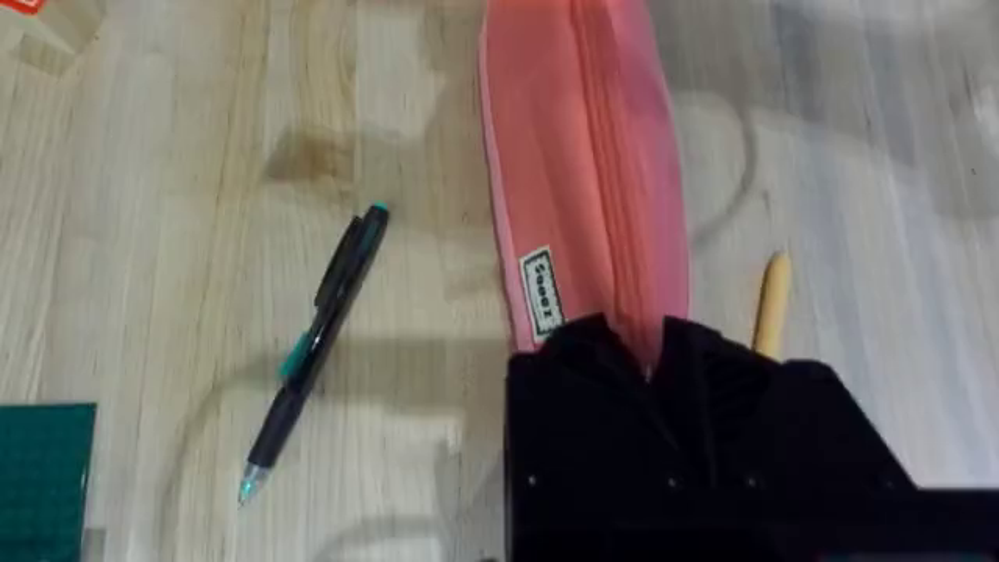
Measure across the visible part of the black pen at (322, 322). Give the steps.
True size: about 14.7 cm
Edges: (238, 501), (379, 203)
Size in the image = sqrt((379 - 238)^2 + (501 - 203)^2) = 330 px
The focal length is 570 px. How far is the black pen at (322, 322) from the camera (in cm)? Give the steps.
Distance from the camera = focal length * true size / size in the image = 570 * 14.7 / 330 = 25.4 cm
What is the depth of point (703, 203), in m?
0.292
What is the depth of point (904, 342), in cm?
28.2
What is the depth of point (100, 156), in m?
0.279
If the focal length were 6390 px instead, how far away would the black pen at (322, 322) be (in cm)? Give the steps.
Distance from the camera = focal length * true size / size in the image = 6390 * 14.7 / 330 = 284.6 cm
